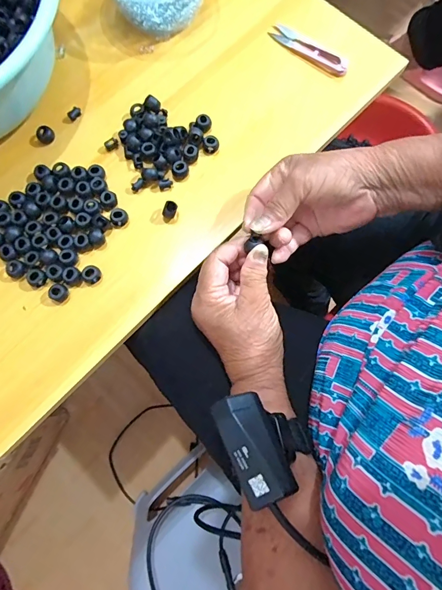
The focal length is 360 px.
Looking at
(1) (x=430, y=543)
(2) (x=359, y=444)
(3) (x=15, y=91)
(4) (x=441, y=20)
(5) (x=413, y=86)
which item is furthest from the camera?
(5) (x=413, y=86)

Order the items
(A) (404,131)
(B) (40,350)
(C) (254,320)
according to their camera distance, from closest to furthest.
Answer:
(C) (254,320) → (B) (40,350) → (A) (404,131)

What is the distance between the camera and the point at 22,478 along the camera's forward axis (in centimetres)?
72.8

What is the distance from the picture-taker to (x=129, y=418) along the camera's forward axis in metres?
0.818

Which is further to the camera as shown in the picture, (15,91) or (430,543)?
(15,91)

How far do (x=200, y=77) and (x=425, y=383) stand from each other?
0.401 meters

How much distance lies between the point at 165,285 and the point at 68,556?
77.8 cm

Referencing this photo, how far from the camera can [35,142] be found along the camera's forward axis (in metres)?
0.393

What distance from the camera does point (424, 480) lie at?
0.161 m

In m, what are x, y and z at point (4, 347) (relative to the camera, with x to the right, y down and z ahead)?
(-0.208, 0.050, 0.348)

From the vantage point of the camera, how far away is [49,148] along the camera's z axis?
0.394 metres

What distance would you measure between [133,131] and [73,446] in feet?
2.286

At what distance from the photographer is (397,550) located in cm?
15.7

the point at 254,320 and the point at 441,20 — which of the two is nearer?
the point at 254,320

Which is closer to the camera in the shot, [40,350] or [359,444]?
[359,444]

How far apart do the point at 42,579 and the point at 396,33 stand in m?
1.639

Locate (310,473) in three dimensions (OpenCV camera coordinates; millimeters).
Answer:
(65, 128, 261)

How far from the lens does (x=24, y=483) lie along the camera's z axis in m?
0.743

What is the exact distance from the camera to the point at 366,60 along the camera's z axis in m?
0.418

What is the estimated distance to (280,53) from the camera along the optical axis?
1.400 feet

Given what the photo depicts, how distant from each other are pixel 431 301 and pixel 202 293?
0.175 metres

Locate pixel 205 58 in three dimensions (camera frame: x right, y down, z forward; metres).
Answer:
(-0.019, -0.278, 0.427)

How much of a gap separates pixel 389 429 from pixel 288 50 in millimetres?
430
